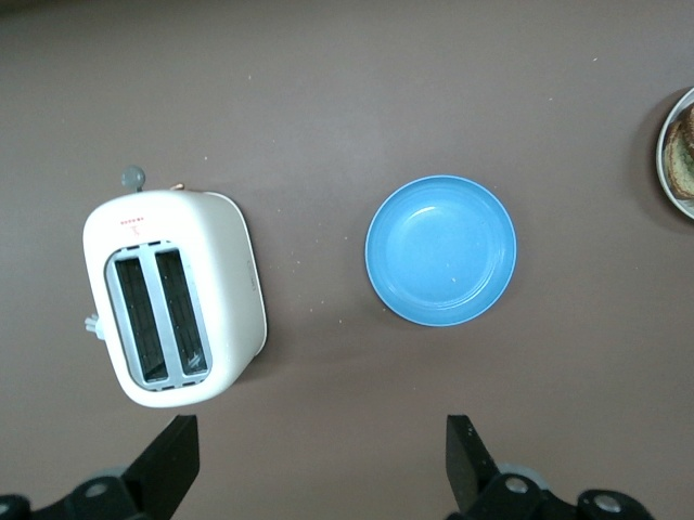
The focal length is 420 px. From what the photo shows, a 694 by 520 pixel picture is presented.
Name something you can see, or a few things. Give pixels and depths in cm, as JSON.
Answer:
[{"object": "satin white toaster", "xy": [222, 272], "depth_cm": 43.3}, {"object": "smooth glossy blue plate", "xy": [441, 249], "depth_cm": 56.5}]

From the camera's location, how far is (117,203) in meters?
0.41

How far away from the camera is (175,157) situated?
560 mm

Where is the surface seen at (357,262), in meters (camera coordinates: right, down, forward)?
(0.009, -0.002, 0.576)

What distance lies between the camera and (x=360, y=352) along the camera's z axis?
0.59m

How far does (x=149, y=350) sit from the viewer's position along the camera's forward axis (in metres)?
0.45

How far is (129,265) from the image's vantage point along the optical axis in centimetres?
43.5

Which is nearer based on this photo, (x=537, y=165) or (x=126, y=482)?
(x=126, y=482)

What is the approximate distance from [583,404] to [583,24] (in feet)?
1.70

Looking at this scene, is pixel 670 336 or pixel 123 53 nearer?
pixel 123 53

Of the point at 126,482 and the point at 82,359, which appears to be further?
the point at 82,359

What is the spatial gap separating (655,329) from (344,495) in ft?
1.65

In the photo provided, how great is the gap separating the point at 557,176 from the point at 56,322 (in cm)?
72.0

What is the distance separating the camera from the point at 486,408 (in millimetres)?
598

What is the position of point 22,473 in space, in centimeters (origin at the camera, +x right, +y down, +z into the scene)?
(-47.9, 30.6, 61.0)

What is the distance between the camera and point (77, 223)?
0.57 metres

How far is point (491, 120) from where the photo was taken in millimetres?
555

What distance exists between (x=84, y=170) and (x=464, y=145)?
1.682 feet
